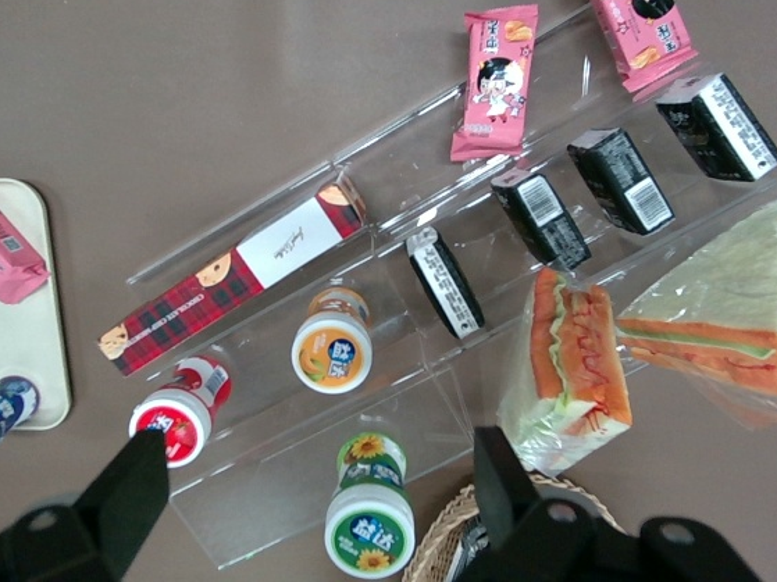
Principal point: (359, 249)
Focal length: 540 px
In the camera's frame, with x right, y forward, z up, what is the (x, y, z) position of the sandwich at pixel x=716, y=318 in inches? 7.9, 11.7, -1.5
